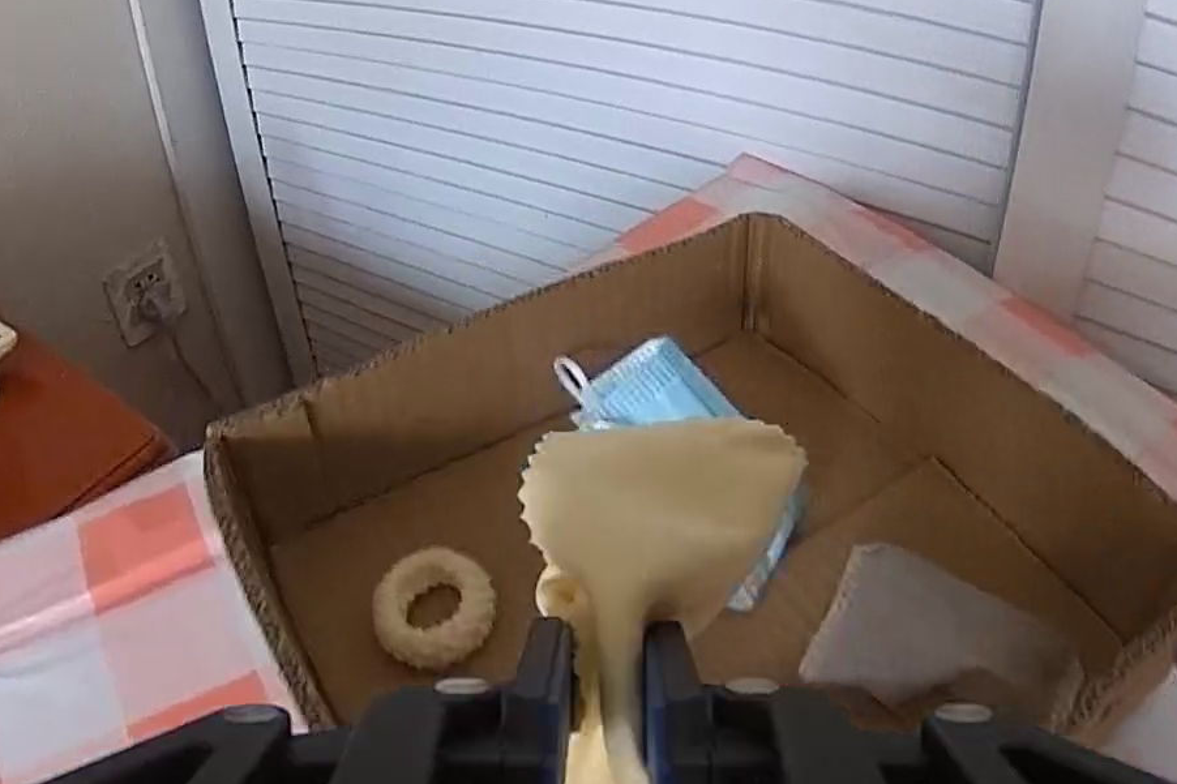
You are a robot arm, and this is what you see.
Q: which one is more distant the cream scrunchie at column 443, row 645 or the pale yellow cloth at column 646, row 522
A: cream scrunchie
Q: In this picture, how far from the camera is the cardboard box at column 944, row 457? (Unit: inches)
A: 14.5
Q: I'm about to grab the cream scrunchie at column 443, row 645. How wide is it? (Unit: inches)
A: 1.7
